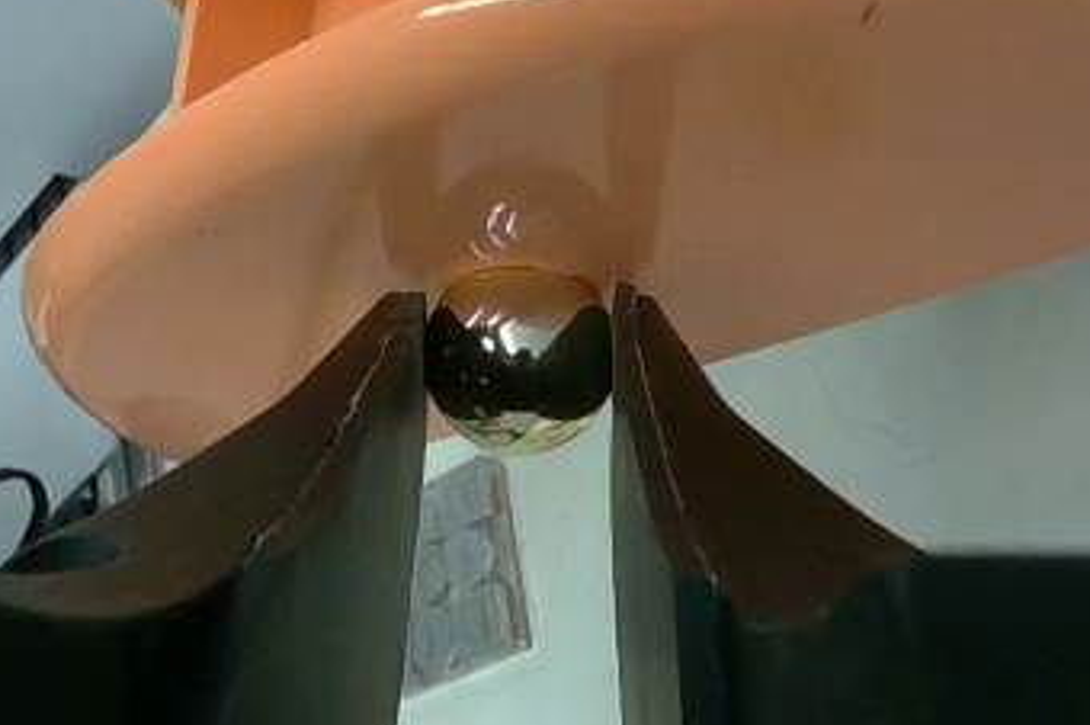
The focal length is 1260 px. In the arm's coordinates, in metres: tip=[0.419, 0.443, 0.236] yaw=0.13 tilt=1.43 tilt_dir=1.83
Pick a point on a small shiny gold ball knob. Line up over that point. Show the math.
Small shiny gold ball knob: at (517, 360)
Where the gripper would land: (525, 319)
Offset right in the image ≈ 0.004 m
Offset up in the image ≈ -0.008 m
Image right, in the arm's axes = (cos(yaw), sin(yaw)) = (cos(0.13), sin(0.13)) = (0.992, 0.130)
Image up, in the arm's axes = (-sin(yaw), cos(yaw)) = (-0.130, 0.992)
Move = offset right · image right + offset up · image up = 0.004 · (0.992, 0.130) + (-0.008) · (-0.130, 0.992) = (0.005, -0.007) m
Goal = tip + move = (0.419, 0.443) + (0.005, -0.007) = (0.424, 0.436) m
Distance to move = √(0.005² + (-0.007)²) = 0.009 m
Lined up already (within 0.02 m)? 0.009 < 0.02, so yes
